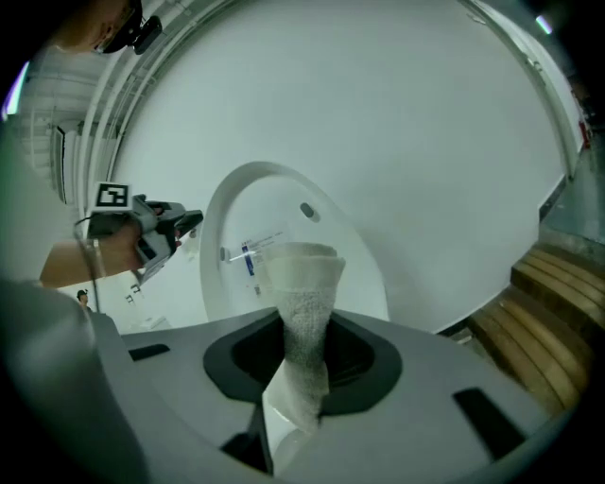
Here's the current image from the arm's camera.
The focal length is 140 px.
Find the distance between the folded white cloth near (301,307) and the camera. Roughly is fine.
About 8 cm

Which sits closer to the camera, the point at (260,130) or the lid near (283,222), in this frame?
The lid near (283,222)

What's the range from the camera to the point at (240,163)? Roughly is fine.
About 48 cm

